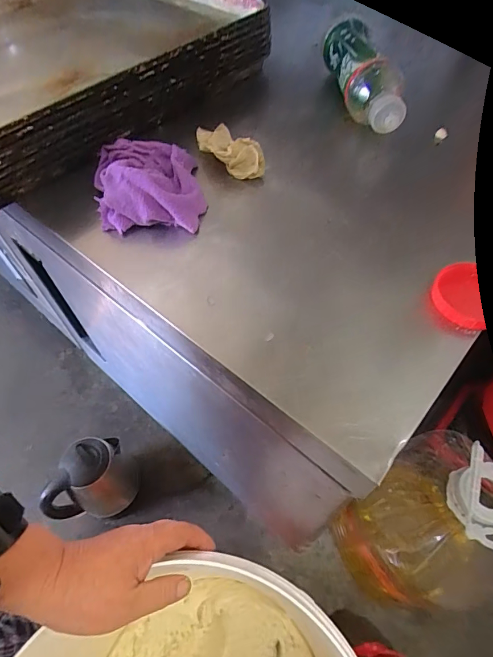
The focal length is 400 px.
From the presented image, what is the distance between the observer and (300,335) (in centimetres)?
91.9

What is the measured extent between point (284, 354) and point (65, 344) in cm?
76.3

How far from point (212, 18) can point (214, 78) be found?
0.19 metres

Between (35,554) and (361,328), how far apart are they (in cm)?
76.8

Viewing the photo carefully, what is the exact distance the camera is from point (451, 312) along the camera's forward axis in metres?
0.34

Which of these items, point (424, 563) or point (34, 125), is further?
point (424, 563)

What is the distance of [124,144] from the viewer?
0.46 meters

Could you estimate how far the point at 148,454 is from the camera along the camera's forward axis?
3.600ft

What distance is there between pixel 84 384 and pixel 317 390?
2.390 ft

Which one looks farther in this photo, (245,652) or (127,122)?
(127,122)

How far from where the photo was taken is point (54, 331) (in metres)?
1.31

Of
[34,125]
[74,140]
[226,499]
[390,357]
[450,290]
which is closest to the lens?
[450,290]

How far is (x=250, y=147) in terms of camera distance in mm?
462

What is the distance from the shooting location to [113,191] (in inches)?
16.40

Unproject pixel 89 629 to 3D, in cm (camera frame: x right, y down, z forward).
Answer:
(-11.0, 21.0, 27.8)

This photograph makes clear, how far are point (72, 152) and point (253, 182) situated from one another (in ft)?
0.74

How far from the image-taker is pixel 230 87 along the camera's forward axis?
0.58 meters

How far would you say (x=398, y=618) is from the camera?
86.0cm

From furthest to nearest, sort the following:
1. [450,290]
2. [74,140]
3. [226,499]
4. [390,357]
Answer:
[226,499] > [390,357] > [74,140] > [450,290]

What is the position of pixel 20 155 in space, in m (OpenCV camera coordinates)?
(-0.245, -0.187, 0.429)

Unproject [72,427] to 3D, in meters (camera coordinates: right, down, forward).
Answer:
(-0.520, 0.296, 1.185)

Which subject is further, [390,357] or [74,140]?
[390,357]

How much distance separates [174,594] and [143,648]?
25.0 centimetres
